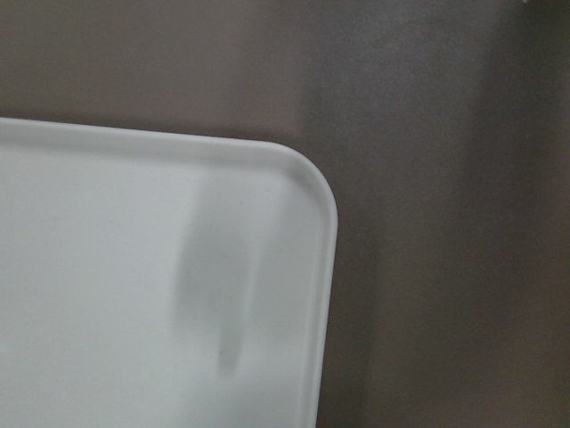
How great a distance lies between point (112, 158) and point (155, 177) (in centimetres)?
2.4

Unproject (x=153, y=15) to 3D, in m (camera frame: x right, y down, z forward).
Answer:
(-0.064, -0.096, 0.200)

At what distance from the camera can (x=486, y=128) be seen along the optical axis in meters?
0.178

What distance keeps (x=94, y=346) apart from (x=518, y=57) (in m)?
0.231

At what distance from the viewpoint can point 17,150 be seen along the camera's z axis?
202 millimetres

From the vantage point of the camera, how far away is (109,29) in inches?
7.97

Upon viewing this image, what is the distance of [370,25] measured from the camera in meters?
0.186

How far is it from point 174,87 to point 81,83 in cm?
4.8

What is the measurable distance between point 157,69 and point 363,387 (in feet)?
0.572

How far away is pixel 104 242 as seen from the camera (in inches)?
7.65

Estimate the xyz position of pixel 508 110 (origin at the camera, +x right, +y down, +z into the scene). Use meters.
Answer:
(0.096, -0.044, 0.177)

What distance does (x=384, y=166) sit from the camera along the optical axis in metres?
0.182

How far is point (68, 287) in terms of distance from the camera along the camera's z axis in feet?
0.640

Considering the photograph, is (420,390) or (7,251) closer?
(420,390)

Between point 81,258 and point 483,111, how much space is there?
0.637 ft

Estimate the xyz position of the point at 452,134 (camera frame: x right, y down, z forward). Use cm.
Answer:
(7.3, -3.4, 17.9)

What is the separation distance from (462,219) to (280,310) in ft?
0.291

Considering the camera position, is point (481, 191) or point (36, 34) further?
point (36, 34)

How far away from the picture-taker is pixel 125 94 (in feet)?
0.653

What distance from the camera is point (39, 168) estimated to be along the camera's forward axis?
200 mm
